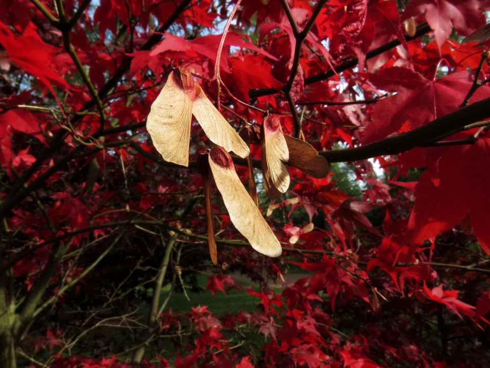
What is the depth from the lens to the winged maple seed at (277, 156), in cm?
8.4
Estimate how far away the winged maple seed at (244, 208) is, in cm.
7.1
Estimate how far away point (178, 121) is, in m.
0.07
